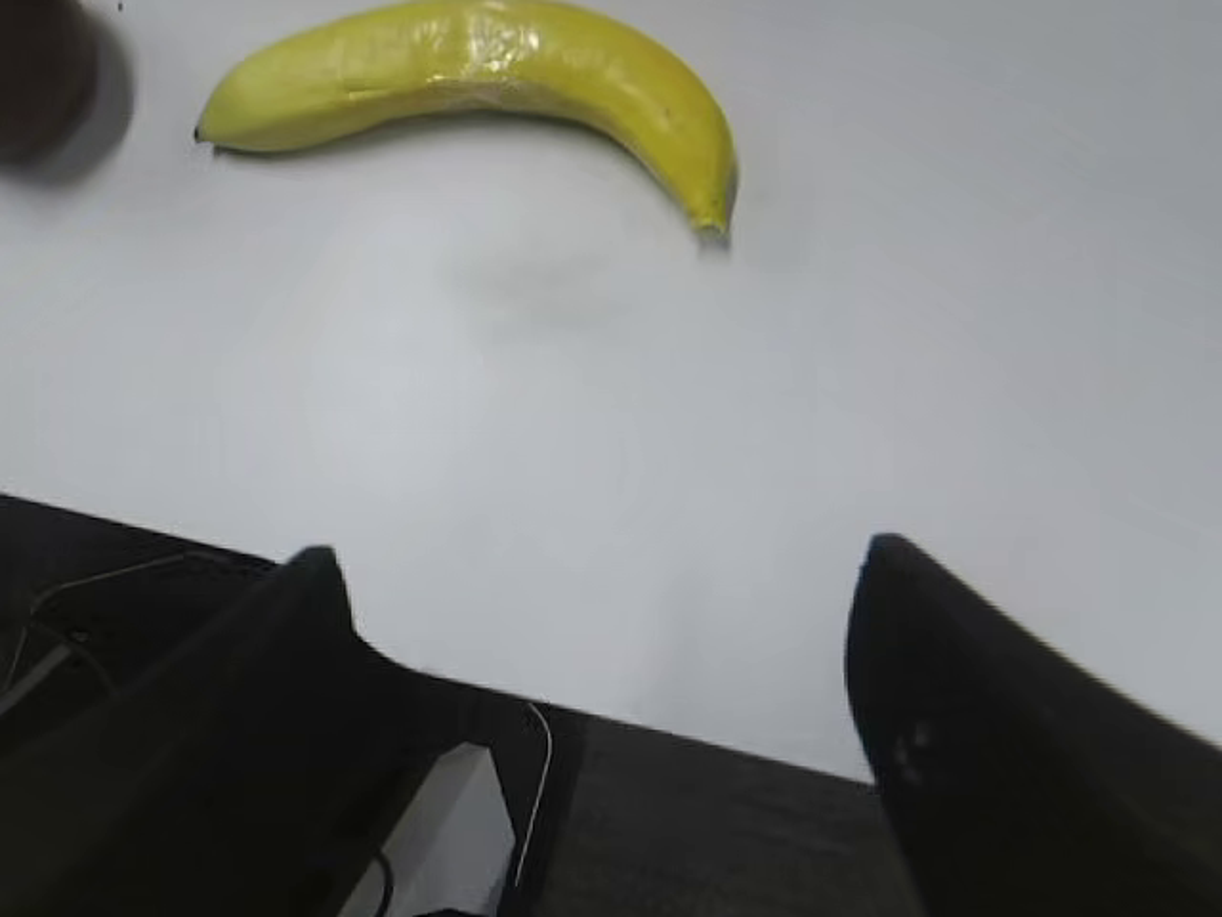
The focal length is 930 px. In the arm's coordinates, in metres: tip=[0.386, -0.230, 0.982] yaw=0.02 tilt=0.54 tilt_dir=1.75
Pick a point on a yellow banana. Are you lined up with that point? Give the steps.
Yellow banana: pixel (480, 79)
Where the gripper would land: (649, 561)
Error right in the picture ≈ -0.050 m
Error up in the picture ≈ 0.150 m
Picture right, in the arm's axes = (cos(yaw), sin(yaw)) = (cos(0.02), sin(0.02)) = (1.000, 0.020)
Picture up, in the arm's axes = (-sin(yaw), cos(yaw)) = (-0.020, 1.000)
Move = error right · picture right + error up · picture up = -0.050 · (1.000, 0.020) + 0.150 · (-0.020, 1.000) = (-0.053, 0.149) m
New position = tip + move = (0.386, -0.230) + (-0.053, 0.149) = (0.333, -0.081) m
Distance to move = √((-0.053)² + 0.149²) = 0.158 m
Lined up (within 0.02 m)? 0.158 ≥ 0.02, so no
